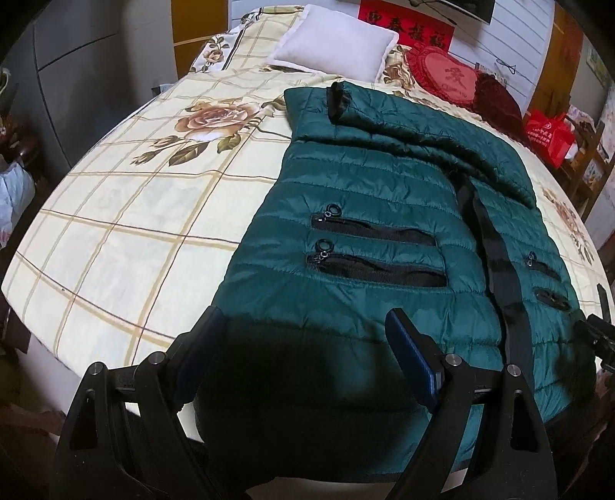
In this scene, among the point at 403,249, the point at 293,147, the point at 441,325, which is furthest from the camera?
the point at 293,147

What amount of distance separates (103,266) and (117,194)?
12.3 cm

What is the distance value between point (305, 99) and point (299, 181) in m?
0.184

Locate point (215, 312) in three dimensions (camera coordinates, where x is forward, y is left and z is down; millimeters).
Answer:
(102, 41, 28)

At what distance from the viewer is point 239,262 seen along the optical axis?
158mm

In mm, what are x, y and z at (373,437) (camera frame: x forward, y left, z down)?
(98, -39, 103)

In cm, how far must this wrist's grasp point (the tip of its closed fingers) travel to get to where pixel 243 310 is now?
3.6

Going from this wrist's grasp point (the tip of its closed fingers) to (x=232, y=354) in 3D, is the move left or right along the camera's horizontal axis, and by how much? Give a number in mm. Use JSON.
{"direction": "left", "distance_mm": 40}

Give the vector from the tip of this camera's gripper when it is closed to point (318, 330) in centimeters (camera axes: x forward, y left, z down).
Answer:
(0.4, -0.9, 1.1)

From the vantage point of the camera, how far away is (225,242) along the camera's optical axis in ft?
0.690

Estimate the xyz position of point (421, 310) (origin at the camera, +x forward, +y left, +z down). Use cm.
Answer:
(14.1, -7.8, 3.9)

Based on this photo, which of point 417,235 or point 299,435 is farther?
point 417,235

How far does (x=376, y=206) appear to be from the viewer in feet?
0.692

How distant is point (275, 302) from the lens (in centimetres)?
14.1

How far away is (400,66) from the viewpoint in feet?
2.535

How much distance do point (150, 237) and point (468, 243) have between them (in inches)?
12.40

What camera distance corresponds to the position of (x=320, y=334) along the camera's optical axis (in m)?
0.133

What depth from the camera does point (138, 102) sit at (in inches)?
42.36

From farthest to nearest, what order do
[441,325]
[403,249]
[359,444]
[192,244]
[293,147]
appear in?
[293,147], [192,244], [403,249], [441,325], [359,444]

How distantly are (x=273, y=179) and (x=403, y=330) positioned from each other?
22.6 cm

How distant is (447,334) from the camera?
0.432 feet

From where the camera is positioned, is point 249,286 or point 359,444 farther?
point 249,286

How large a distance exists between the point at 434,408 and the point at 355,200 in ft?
0.609

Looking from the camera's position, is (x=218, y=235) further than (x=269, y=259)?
Yes

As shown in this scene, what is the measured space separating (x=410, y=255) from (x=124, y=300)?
251 millimetres

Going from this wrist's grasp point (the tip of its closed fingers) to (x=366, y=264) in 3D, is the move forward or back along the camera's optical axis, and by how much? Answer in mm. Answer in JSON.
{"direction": "forward", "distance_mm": 40}

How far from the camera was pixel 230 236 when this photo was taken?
0.214 metres
